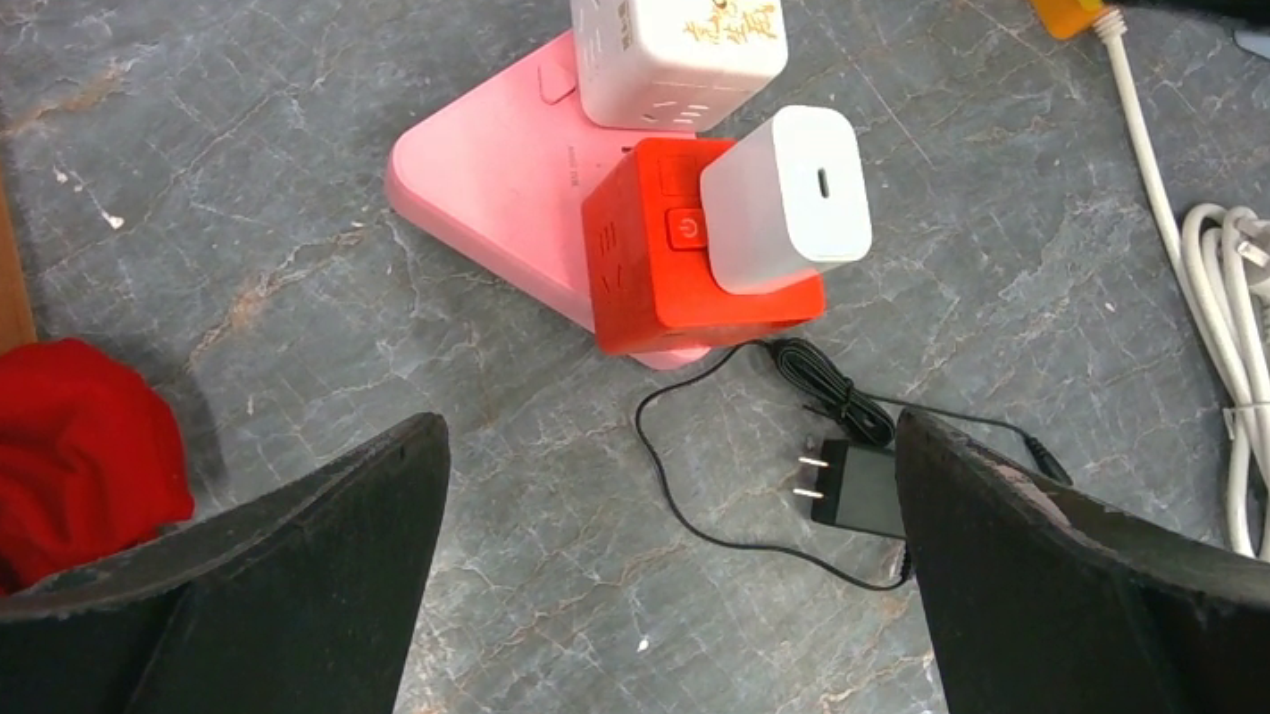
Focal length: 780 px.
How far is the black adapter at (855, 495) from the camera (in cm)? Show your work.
Physical span ≈ 3.2 cm
Endpoints: (849, 528), (864, 447)
Span in the image = √((864 - 849)² + (528 - 447)²) = 82 px
Distance from the camera = focal length · physical span / span in the image = 780 · 3.2 / 82 = 30.4 cm
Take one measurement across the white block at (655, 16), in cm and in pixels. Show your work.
Physical span ≈ 7.5 cm
Endpoints: (572, 16), (781, 16)
Span in the image = 781 - 572 = 209 px
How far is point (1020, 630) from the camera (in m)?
0.09
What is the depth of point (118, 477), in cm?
23.9
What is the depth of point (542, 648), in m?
0.29
